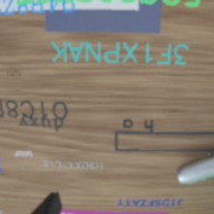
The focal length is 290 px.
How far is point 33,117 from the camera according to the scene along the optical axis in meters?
0.262

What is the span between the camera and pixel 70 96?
251 millimetres

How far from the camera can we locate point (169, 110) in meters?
0.248

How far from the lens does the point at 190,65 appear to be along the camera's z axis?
0.231 metres

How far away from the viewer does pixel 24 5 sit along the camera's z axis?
0.733 feet

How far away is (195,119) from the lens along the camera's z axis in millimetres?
249

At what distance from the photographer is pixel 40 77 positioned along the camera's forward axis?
0.247 metres
